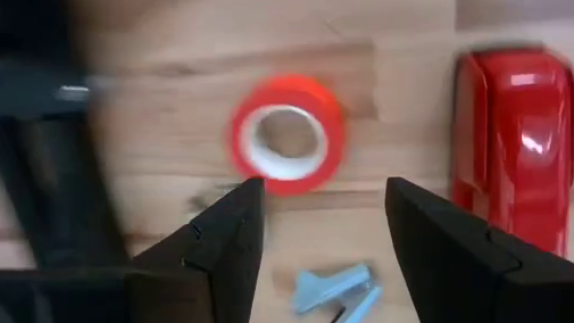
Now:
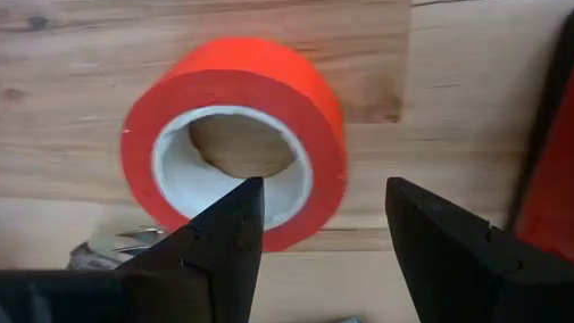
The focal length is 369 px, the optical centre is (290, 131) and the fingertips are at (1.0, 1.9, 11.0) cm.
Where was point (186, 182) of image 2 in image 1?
[262, 152]
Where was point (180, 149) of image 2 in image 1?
[258, 136]
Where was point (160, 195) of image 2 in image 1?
[247, 160]
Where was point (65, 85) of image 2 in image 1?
[197, 104]
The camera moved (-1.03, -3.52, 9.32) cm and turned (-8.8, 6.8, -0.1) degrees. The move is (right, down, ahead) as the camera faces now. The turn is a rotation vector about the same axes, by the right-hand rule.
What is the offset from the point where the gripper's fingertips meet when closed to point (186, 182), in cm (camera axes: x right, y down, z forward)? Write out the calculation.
In image 1: (262, 152)
Lens distortion: small
With the camera's turn undone = (262, 152) rotated by (8.8, -6.8, 0.1) degrees = (217, 95)
Disparity in y = 95 − 182 = -87 px
Pixels from centre = 95 − 131 = -36 px
Depth = (focal length × move down − pixels from centre × move ahead) ÷ disparity = (369 × (-3.52) − (-36) × 9.32) ÷ (-87) = (-1298.88 − (-335.52)) ÷ (-87) = -963.36 ÷ (-87) = 11.1 cm
Right of the camera = (x − centre x) × depth ÷ focal length = (186 − 290) × 11.1 ÷ 369 = -3.1 cm
Down from the camera = (y − centre y) × depth ÷ focal length = (182 − 131) × 11.1 ÷ 369 = 1.5 cm
Offset = (right, down, depth) − fingertips = (-3.1, 1.5, 11.1) − (1.0, 1.9, 11.0) = (-4.1, -0.4, 0.1) cm
If I closed now, would that point be between the fingertips? maybe
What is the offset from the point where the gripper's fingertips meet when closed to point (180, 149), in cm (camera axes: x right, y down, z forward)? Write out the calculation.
In image 1: (258, 136)
Lens distortion: small
With the camera's turn undone = (258, 136) rotated by (8.8, -6.8, 0.1) degrees = (213, 78)
Disparity in y = 78 − 149 = -71 px
Pixels from centre = 78 − 131 = -53 px
Depth = (focal length × move down − pixels from centre × move ahead) ÷ disparity = (369 × (-3.52) − (-53) × 9.32) ÷ (-71) = (-1298.88 − (-493.96)) ÷ (-71) = -804.92 ÷ (-71) = 11.3 cm
Right of the camera = (x − centre x) × depth ÷ focal length = (180 − 290) × 11.3 ÷ 369 = -3.4 cm
Down from the camera = (y − centre y) × depth ÷ focal length = (149 − 131) × 11.3 ÷ 369 = 0.6 cm
Offset = (right, down, depth) − fingertips = (-3.4, 0.6, 11.3) − (1.0, 1.9, 11.0) = (-4.4, -1.3, 0.3) cm
If I closed now, would that point be between the fingertips? maybe
